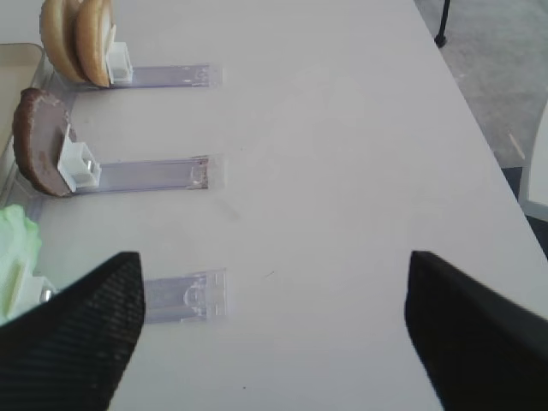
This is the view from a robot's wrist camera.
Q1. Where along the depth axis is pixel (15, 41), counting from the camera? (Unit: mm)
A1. 528 mm.

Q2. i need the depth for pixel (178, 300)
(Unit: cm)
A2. 33.0 cm.

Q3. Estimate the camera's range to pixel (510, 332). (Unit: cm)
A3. 7.6 cm.

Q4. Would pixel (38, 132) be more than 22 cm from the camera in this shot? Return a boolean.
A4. True

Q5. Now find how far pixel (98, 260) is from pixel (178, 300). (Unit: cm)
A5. 7.9 cm.

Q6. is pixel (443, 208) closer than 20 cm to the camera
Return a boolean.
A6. False

